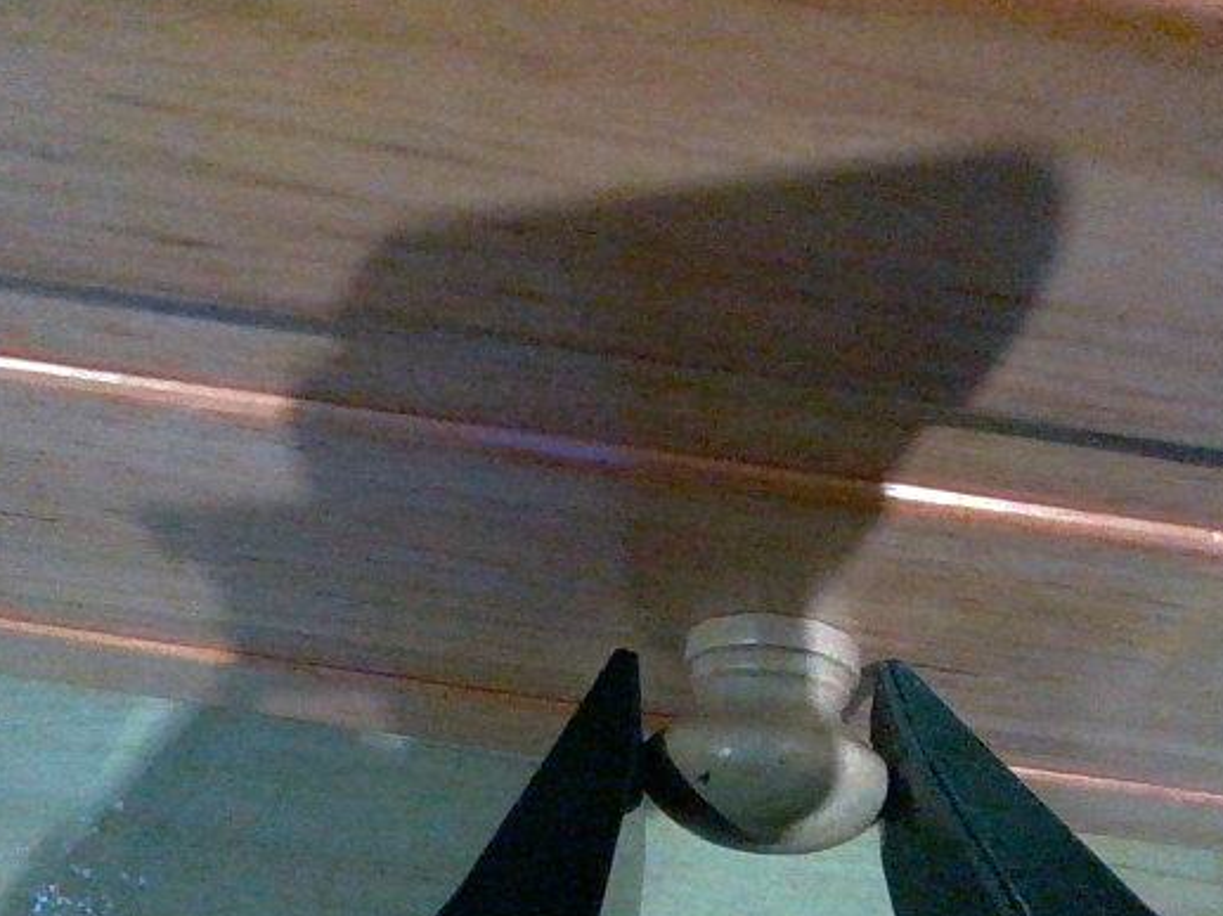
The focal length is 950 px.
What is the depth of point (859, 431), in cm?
6.8
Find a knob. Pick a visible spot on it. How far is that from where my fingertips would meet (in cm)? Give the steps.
Where the fingertips would meet: at (753, 697), depth: about 10.2 cm
Knob: at (765, 746), depth: about 8.5 cm
Forward = object depth - fingertip depth = 8.5 - 10.2 = -1.7 cm
Right of the fingertips: about 0.0 cm
Down from the fingertips: about 0.1 cm
Distance = sqrt(forward^2 + right^2 + down^2) = sqrt((-1.7)^2 + 0.0^2 + 0.1^2) = 1.7 cm
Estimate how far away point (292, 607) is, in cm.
10.7
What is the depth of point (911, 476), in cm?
7.2
